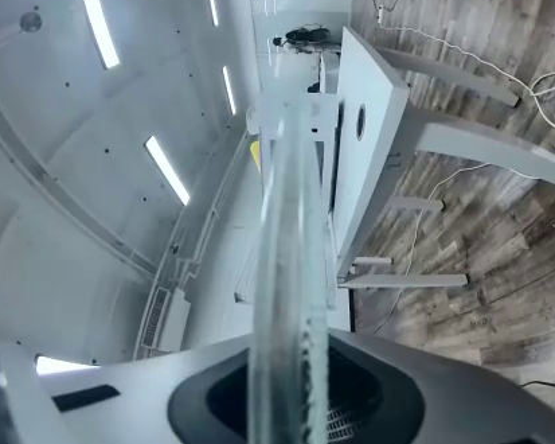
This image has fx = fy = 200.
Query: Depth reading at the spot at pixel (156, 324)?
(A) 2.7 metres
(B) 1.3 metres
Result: A
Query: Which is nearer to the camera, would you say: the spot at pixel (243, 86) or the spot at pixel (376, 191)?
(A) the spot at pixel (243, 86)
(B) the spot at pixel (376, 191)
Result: B
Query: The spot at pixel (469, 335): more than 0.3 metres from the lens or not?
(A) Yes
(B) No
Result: A
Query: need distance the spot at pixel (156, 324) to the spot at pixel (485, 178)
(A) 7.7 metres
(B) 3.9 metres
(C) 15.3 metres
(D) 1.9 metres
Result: B
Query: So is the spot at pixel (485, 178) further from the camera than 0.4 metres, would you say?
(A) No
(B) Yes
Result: B
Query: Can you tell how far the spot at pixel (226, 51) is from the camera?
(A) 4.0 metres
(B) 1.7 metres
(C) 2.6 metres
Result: A
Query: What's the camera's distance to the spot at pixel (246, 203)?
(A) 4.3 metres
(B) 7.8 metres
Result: A
